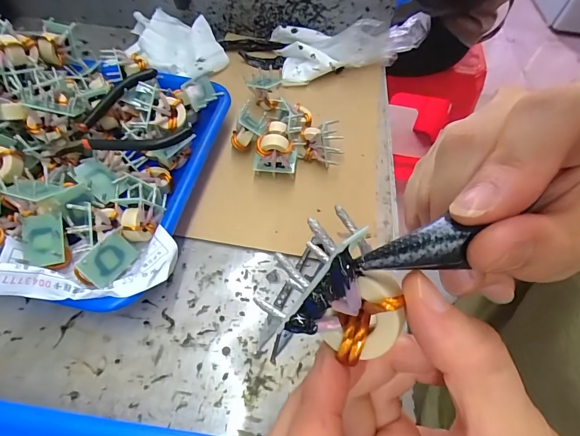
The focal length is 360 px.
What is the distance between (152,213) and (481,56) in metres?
0.928

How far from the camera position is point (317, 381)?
107mm

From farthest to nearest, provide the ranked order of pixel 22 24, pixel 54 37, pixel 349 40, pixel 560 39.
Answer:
pixel 560 39 > pixel 22 24 > pixel 349 40 > pixel 54 37

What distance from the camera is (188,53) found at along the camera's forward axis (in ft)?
1.368

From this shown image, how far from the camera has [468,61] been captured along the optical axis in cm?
90.6

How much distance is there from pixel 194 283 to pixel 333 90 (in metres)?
0.285

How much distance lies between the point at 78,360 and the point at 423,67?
86.5 centimetres

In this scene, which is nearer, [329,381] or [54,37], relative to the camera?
[329,381]

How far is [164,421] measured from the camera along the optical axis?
232 mm

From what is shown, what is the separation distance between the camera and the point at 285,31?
43.2 cm

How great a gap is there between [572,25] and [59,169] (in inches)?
85.79

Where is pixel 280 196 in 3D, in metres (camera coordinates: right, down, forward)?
(-0.009, -0.020, 0.333)

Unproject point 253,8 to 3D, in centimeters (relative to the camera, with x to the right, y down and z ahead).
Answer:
(-4.4, -25.3, 43.4)

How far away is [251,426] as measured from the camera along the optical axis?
0.765 feet

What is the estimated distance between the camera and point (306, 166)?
1.174ft

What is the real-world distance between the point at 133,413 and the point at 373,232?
0.740 feet

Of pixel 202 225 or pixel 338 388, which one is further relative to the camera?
pixel 202 225

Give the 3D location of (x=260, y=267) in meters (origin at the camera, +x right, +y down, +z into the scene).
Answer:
(-0.025, 0.041, 0.297)

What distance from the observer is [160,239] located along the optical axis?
0.863 feet

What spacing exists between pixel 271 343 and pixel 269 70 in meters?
0.315

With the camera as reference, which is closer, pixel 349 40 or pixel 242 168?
pixel 242 168

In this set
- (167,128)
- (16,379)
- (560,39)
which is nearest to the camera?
(16,379)

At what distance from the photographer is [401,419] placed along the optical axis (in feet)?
0.435
